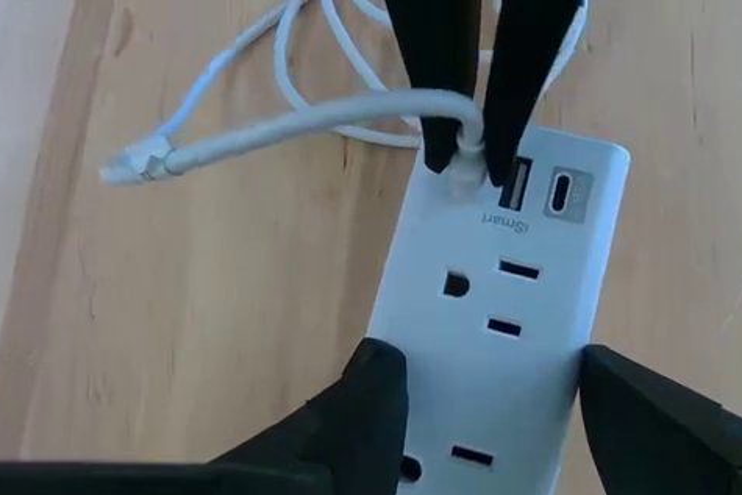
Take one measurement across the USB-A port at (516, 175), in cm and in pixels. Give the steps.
Actual span: about 1.1 cm
Opposite edges: (509, 207), (521, 157)
Span in pixels = sqrt((521 - 509)^2 + (207 - 157)^2) = 51 px
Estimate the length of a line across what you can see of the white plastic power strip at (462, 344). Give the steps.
Actual span: about 4.2 cm
Opposite edges: (371, 323), (575, 370)
Span in pixels = sqrt((575 - 371)^2 + (370 - 323)^2) = 209 px
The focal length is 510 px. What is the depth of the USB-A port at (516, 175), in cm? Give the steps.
Depth = focal length * actual span / span in pixels = 510 * 1.1 / 51 = 11.0 cm
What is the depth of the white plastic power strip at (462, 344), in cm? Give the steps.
Depth = focal length * actual span / span in pixels = 510 * 4.2 / 209 = 10.2 cm
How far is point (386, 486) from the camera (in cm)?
8.5
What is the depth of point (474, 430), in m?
0.101
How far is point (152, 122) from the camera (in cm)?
14.8
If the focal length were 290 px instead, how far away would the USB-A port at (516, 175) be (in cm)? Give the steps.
Depth = focal length * actual span / span in pixels = 290 * 1.1 / 51 = 6.3 cm
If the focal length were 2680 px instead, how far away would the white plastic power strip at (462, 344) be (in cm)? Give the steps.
Depth = focal length * actual span / span in pixels = 2680 * 4.2 / 209 = 53.9 cm
